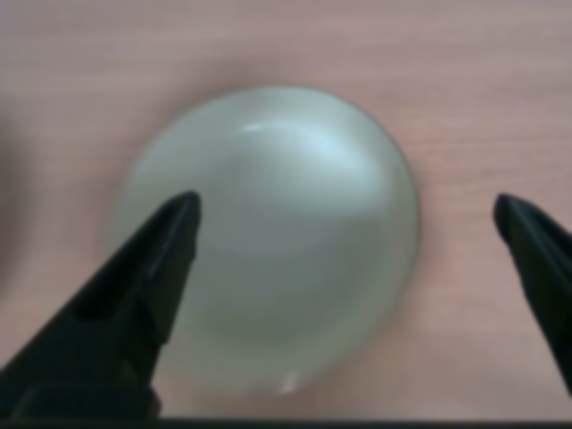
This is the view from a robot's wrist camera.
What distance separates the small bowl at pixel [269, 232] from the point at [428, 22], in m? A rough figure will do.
0.20
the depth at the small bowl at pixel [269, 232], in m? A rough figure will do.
0.23
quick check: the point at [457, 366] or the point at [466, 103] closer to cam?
point at [457, 366]
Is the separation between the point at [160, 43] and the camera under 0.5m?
Yes
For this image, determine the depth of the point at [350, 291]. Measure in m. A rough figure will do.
0.20
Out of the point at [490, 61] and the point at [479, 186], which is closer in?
point at [479, 186]
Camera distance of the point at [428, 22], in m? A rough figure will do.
0.28
